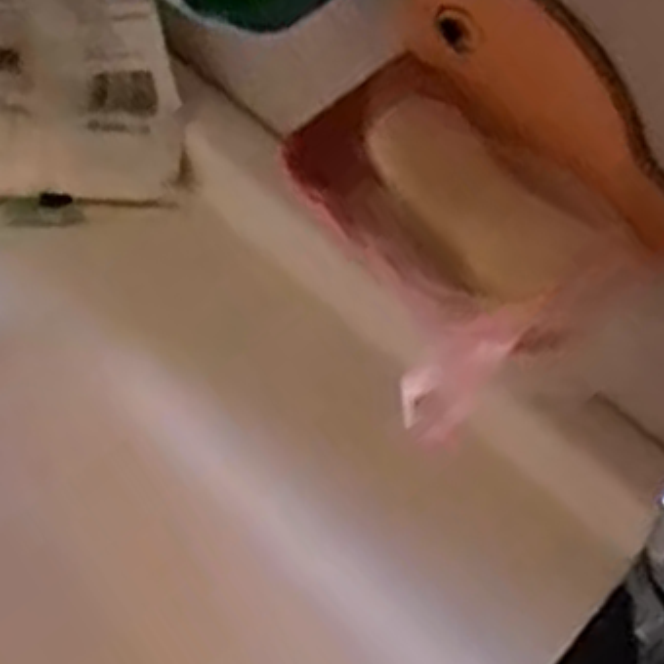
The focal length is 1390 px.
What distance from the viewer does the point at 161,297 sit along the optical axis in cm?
63.6

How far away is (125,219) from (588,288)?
27.3cm

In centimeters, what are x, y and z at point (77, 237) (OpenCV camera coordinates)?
(-11.9, -4.4, 64.7)

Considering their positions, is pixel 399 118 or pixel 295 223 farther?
pixel 295 223

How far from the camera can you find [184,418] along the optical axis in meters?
0.614

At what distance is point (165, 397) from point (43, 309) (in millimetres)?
73

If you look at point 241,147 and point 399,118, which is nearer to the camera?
point 399,118

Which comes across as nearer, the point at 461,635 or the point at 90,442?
the point at 90,442

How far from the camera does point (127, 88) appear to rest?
0.650 m

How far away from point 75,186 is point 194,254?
0.068 metres

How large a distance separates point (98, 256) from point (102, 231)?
0.043 feet

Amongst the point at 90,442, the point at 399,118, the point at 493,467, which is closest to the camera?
the point at 399,118

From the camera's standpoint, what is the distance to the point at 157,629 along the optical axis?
2.082 feet

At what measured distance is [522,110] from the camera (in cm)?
54.1

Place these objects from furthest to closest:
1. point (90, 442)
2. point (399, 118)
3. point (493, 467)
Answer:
1. point (493, 467)
2. point (90, 442)
3. point (399, 118)

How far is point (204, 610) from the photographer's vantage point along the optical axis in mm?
641

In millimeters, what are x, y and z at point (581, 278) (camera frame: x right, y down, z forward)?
(79, -17, 445)

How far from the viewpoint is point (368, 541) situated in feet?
2.170

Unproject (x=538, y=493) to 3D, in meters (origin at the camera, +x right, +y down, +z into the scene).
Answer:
(0.098, 0.076, 0.671)

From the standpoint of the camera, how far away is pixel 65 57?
64.8 cm

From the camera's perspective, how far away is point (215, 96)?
2.109 feet

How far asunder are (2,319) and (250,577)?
0.534 ft

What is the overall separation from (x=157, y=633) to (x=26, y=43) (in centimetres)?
27.9
